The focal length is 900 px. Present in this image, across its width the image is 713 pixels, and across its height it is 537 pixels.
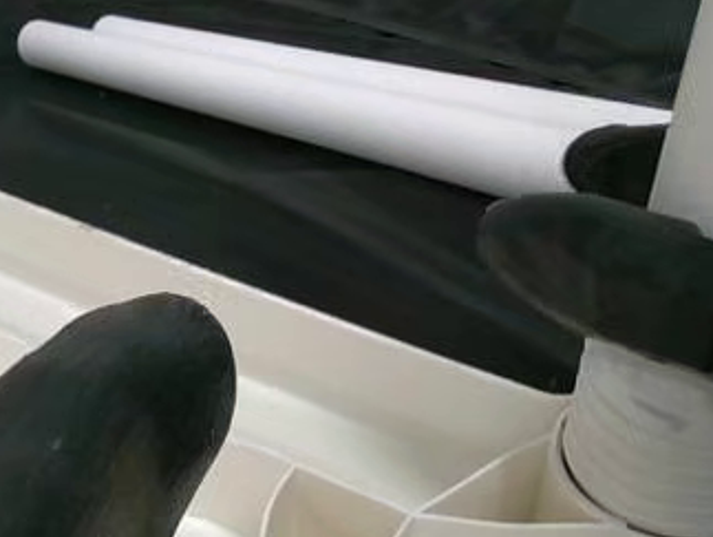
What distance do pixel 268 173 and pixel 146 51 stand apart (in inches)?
4.90

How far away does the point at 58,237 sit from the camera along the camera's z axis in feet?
1.130

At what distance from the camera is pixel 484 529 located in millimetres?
217

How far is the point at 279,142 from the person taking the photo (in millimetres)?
493

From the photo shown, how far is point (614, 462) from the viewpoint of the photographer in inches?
8.27

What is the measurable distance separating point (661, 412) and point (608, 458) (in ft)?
0.077

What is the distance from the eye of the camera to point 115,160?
47.7cm

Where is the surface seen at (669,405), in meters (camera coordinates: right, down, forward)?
(0.068, 0.030, 0.191)

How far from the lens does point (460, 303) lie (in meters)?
0.360

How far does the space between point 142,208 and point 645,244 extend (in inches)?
12.23

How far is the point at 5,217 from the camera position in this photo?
357 millimetres

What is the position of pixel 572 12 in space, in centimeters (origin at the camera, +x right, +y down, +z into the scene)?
(17.3, -20.4, 70.4)

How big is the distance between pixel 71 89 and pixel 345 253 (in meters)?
0.257

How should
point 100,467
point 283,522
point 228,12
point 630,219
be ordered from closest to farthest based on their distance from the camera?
point 100,467
point 630,219
point 283,522
point 228,12

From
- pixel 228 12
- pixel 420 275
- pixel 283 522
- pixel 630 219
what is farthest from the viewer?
pixel 228 12

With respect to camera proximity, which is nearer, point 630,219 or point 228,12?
point 630,219

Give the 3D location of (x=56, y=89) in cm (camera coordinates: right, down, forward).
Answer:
(-18.2, -10.9, 56.0)

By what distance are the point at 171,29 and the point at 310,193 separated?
0.168 meters

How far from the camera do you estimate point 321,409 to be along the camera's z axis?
300 mm

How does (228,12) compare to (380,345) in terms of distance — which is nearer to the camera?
(380,345)

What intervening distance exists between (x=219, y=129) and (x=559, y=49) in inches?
11.27

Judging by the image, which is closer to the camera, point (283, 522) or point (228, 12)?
point (283, 522)

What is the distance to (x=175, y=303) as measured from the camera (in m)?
0.097
